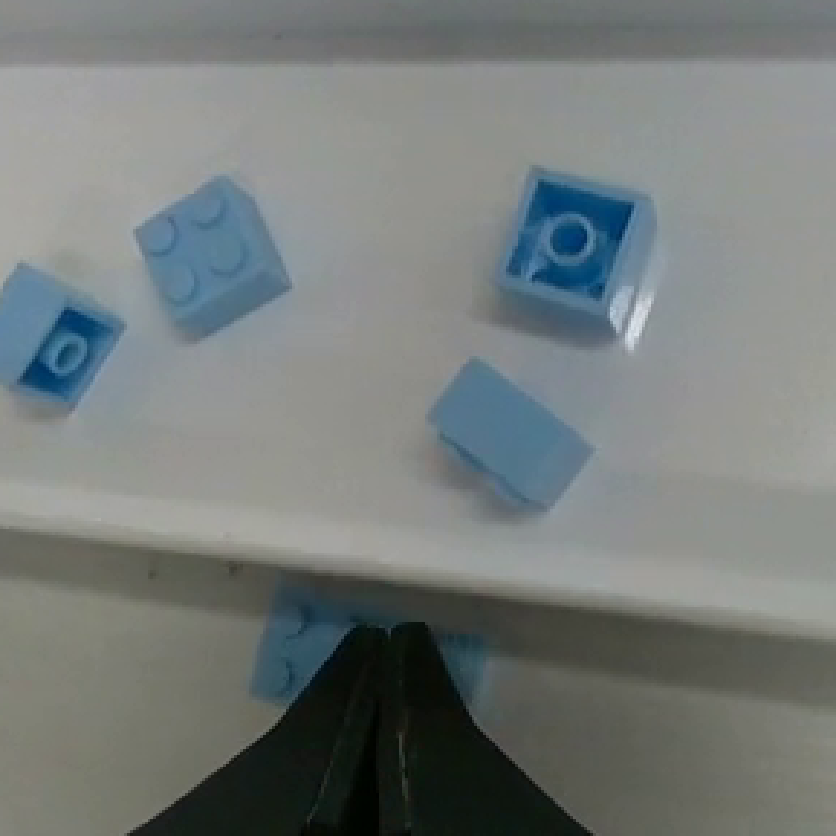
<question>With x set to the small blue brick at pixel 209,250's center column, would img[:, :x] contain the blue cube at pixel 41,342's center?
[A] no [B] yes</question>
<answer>B</answer>
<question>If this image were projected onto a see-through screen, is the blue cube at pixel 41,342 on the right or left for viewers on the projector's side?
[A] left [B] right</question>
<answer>A</answer>
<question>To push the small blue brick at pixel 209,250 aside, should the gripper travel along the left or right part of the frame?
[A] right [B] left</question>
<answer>B</answer>
